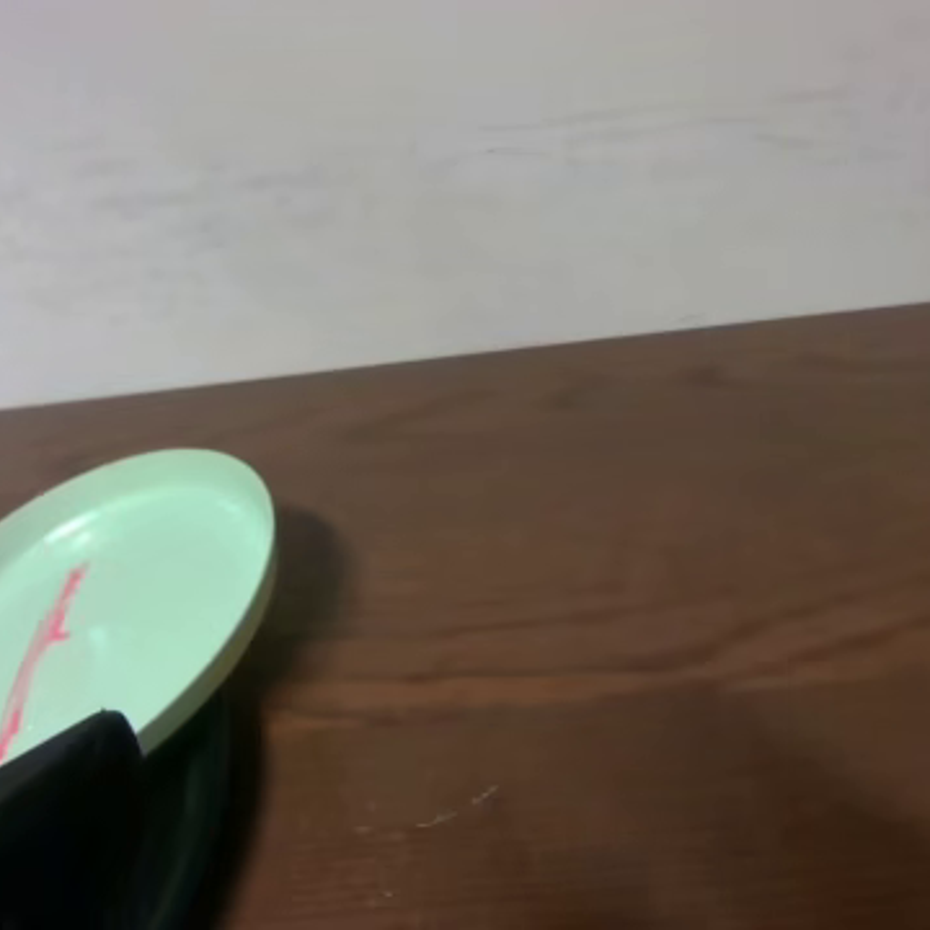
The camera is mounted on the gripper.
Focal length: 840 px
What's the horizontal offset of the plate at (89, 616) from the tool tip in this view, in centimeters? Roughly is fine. To line the gripper up with the plate at (89, 616), it needs to move 19 centimeters left.
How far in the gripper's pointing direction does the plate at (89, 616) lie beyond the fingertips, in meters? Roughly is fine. The approach-axis offset between the TCP and the plate at (89, 616) is 0.23 meters.
